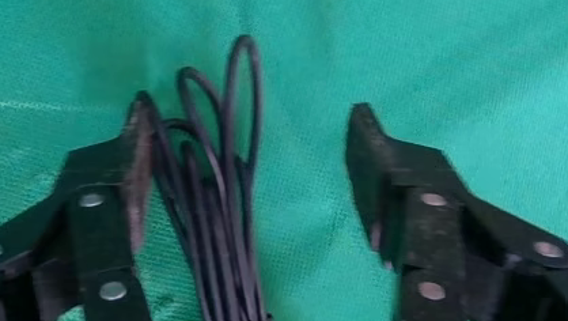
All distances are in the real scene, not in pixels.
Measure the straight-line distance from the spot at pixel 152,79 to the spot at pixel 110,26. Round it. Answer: 2 cm.
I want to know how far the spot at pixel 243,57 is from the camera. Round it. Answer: 20 cm.
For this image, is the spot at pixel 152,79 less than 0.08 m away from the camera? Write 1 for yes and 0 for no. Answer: 0
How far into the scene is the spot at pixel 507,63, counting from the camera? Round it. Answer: 24 cm.
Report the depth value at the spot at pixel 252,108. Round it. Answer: 20 cm.
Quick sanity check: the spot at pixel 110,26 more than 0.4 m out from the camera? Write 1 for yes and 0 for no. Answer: 0
